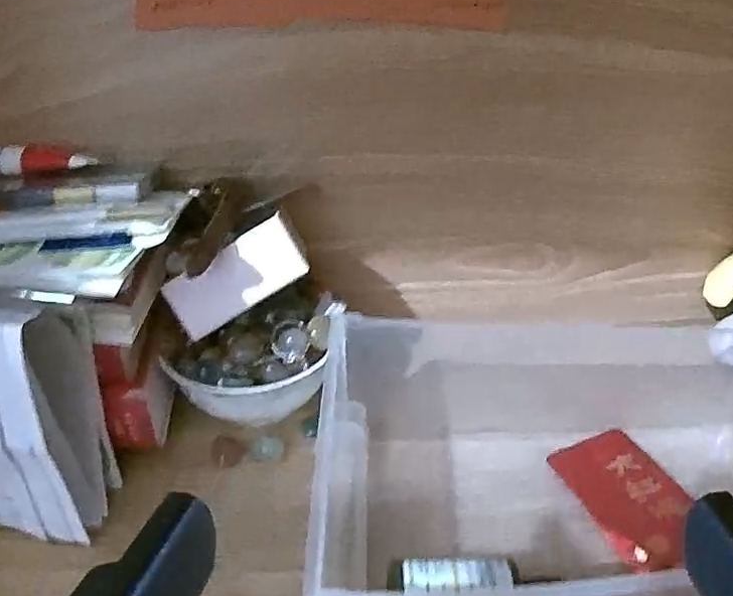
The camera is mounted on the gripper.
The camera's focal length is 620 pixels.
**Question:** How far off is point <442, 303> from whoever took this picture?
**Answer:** ~16.4 in

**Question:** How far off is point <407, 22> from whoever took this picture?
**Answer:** ~12.7 in

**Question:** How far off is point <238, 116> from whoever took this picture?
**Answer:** ~13.4 in

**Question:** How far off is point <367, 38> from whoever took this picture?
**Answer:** ~12.8 in

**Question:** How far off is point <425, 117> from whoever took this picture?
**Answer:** ~13.9 in

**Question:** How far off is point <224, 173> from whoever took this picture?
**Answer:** ~14.1 in

